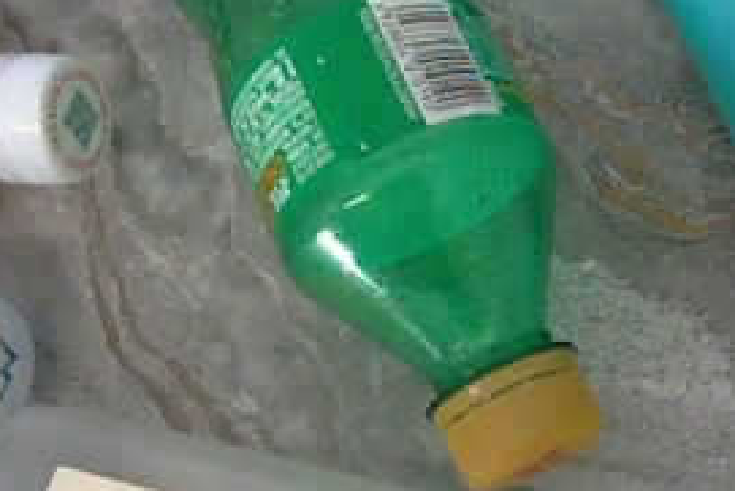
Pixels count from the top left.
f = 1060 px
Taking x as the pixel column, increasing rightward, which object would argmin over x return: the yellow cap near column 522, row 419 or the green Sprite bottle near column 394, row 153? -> The green Sprite bottle.
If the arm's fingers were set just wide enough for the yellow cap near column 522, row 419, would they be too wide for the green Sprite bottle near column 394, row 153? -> No.
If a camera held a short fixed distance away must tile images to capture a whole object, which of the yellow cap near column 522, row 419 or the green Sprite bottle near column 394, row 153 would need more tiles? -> The green Sprite bottle.
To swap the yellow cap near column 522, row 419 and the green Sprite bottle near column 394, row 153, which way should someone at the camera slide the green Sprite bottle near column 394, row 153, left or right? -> Right.
